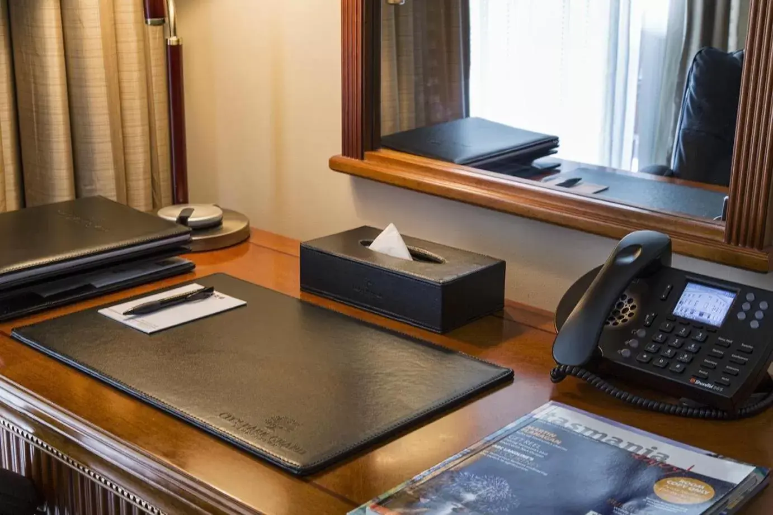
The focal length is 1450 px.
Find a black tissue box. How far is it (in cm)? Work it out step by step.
Position in the image: (404, 280)
Edge pixels: (301, 262), (503, 296)
Size in the image = √((503 - 301)² + (296 - 262)²) = 205 px
Real size ≈ 23.7 cm
Depth = focal length · real size / size in the image = 1450 · 23.7 / 205 = 167.6 cm
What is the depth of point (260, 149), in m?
2.05
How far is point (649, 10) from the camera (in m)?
1.58
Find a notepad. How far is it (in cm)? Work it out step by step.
Position in the image: (171, 312)
Edge pixels: (100, 313), (246, 303)
Size in the image = √((246 - 100)² + (313 - 303)²) = 146 px
Real size ≈ 16.7 cm
Depth = focal length · real size / size in the image = 1450 · 16.7 / 146 = 165.9 cm
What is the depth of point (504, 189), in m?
1.72
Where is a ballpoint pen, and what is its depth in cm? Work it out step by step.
Position in the image: (170, 302)
Edge pixels: (123, 313), (214, 290)
Size in the image = √((214 - 123)² + (313 - 290)²) = 94 px
Real size ≈ 10.9 cm
Depth = focal length · real size / size in the image = 1450 · 10.9 / 94 = 168.1 cm
